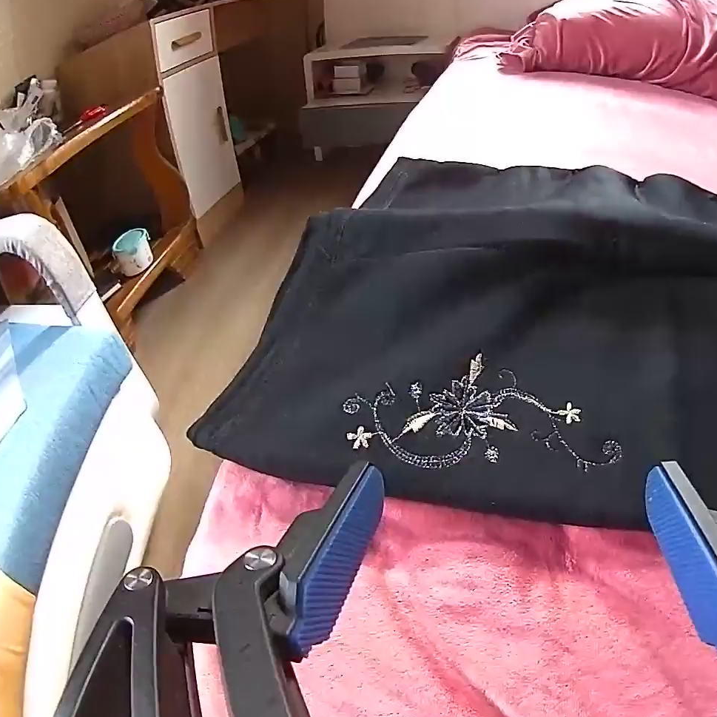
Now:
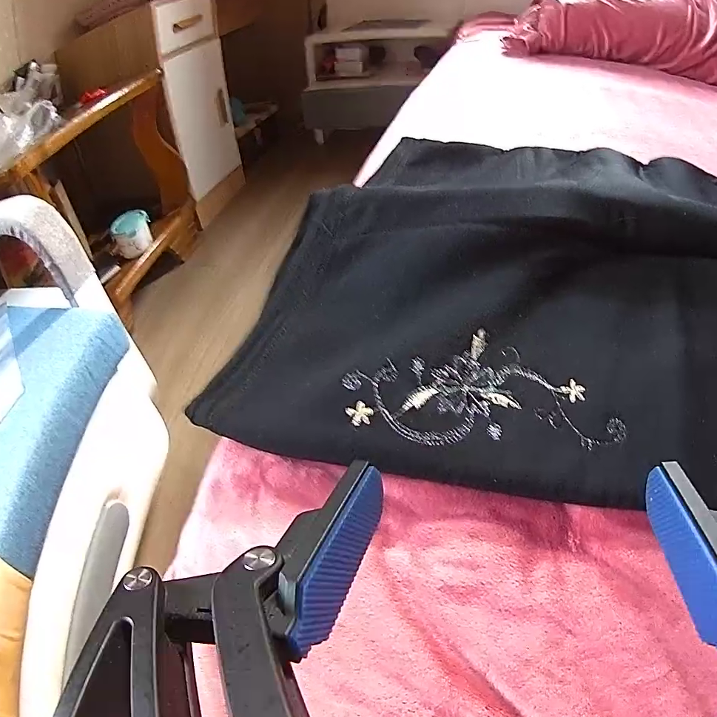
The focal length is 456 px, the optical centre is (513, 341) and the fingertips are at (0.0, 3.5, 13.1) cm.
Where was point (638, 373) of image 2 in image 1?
[634, 394]
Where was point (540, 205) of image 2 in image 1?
[535, 227]
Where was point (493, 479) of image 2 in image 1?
[490, 501]
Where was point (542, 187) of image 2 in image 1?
[537, 209]
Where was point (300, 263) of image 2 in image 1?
[299, 287]
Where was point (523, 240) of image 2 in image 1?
[518, 262]
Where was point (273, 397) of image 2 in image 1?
[275, 420]
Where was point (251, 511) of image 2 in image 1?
[253, 533]
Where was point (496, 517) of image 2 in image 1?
[494, 539]
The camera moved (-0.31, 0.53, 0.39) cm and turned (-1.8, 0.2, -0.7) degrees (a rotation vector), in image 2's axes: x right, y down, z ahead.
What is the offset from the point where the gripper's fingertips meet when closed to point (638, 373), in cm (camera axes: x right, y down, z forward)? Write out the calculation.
In image 1: (634, 394)
Lens distortion: small
Corrected for the turn = (634, 394) rotated by (1.8, -0.2, 0.7) degrees = (631, 381)
Shift in y = 381 - 373 = 8 px, too small to triangulate
Estimated depth: about 26.2 cm
Right of the camera: about 7.4 cm
Down from the camera: about 1.9 cm
Offset = (right, down, depth) - fingertips = (7.4, 1.9, 26.2) - (0.0, 3.5, 13.1) = (7.4, -1.6, 13.1) cm
Would the fingertips close on that exact spot? no
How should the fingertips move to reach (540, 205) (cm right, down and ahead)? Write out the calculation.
In image 1: (535, 227)
Lens distortion: small
Corrected for the turn = (535, 227) rotated by (1.8, -0.2, 0.7) degrees = (535, 212)
Shift in y = 212 - 205 = 7 px, too small to triangulate
Estimated depth: about 31.5 cm
Right of the camera: about 1.9 cm
Down from the camera: about -9.7 cm
Offset = (right, down, depth) - fingertips = (1.9, -9.7, 31.5) - (0.0, 3.5, 13.1) = (1.9, -13.2, 18.4) cm
Would the fingertips close on that exact spot? no
